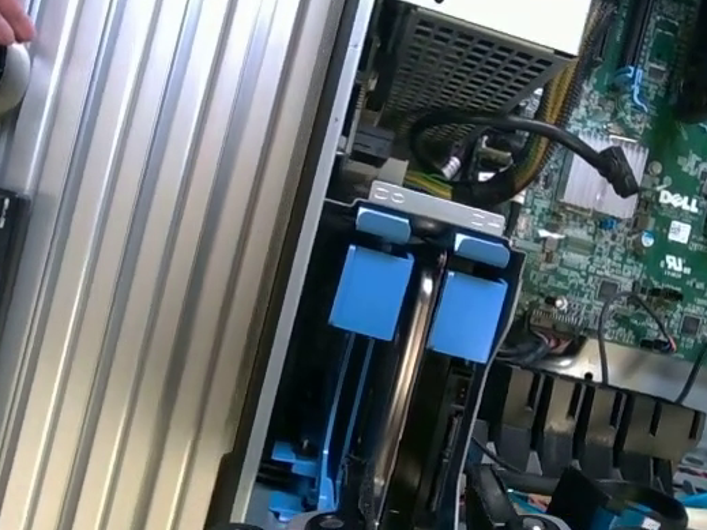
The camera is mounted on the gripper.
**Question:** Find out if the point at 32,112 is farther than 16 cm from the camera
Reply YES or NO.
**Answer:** YES

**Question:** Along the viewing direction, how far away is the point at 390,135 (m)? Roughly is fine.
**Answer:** 0.18 m

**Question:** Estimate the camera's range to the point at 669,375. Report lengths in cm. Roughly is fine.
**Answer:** 33 cm

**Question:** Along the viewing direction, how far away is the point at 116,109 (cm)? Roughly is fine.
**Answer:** 32 cm

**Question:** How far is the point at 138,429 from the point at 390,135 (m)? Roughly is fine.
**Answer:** 0.24 m

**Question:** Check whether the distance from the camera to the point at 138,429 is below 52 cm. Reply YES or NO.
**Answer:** YES

